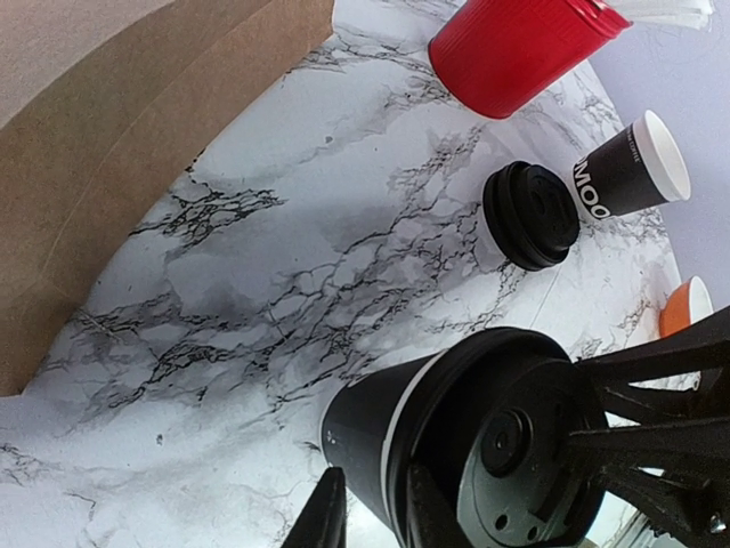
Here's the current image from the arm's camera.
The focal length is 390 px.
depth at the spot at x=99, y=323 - 15.6 cm.
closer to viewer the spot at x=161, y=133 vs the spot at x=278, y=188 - The spot at x=161, y=133.
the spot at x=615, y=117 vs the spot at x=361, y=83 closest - The spot at x=361, y=83.
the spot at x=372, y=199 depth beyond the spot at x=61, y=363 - 9.8 cm.
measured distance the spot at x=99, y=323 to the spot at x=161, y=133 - 9.6 cm.
